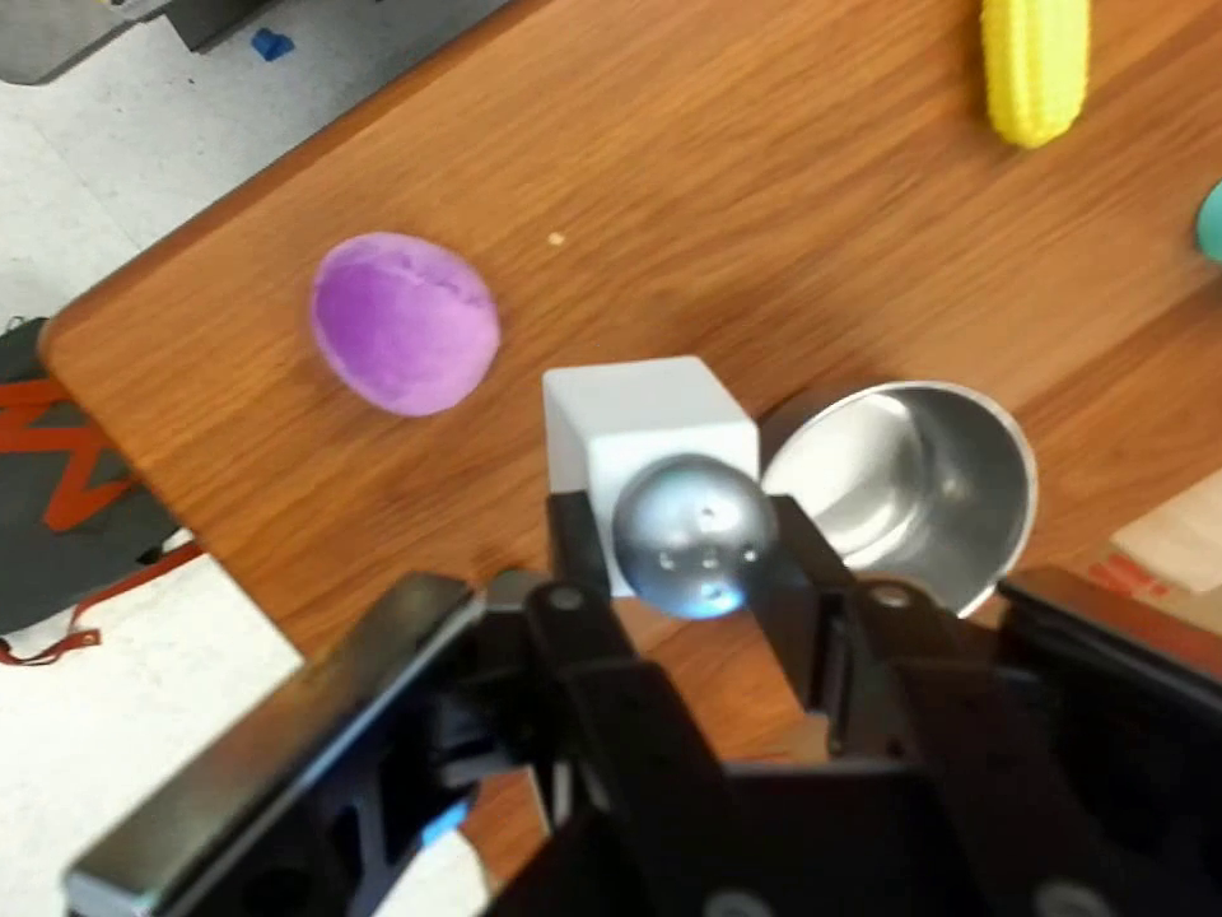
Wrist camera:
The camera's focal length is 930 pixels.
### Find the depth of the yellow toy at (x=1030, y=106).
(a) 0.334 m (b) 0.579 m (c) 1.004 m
(a)

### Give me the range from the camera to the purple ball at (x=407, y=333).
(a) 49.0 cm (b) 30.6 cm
(b)

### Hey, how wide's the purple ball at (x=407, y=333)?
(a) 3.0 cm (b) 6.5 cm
(b)

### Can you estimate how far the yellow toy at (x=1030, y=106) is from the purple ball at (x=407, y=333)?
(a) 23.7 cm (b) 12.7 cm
(a)

